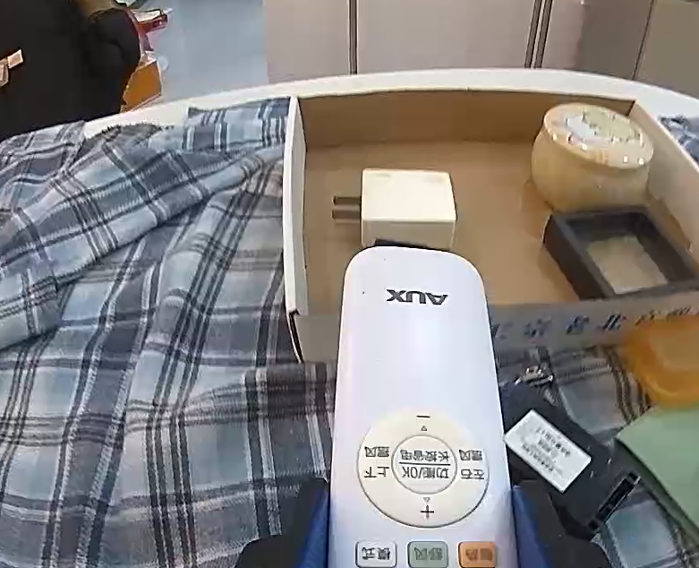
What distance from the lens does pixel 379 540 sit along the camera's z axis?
4.01 inches

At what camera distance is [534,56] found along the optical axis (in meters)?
1.317

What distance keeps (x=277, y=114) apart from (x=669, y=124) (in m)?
0.308

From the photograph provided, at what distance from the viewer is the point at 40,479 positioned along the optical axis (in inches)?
8.06

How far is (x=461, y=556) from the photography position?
99 mm

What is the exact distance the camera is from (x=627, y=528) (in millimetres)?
180

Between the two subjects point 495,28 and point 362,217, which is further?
point 495,28

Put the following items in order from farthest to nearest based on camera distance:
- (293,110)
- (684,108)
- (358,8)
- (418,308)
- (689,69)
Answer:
(358,8)
(689,69)
(684,108)
(293,110)
(418,308)

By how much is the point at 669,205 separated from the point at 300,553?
0.326m

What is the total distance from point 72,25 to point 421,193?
1.242 meters

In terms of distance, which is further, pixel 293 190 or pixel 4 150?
pixel 4 150

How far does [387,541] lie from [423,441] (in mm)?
25

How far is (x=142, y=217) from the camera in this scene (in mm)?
318

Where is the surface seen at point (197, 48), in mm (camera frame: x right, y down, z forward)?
(-775, -1171, 2490)

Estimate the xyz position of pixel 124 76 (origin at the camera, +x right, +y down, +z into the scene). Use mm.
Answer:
(-586, -540, 1265)

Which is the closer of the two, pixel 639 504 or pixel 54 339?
pixel 639 504

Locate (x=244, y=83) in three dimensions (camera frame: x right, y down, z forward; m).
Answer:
(-0.442, -0.822, 2.131)

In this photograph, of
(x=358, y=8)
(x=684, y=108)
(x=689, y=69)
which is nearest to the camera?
(x=684, y=108)

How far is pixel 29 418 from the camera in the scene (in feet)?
0.750

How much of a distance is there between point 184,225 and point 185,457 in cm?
15.6

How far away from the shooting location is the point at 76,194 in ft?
1.062

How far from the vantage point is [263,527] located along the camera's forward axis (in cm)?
18.9

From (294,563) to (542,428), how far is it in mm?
138
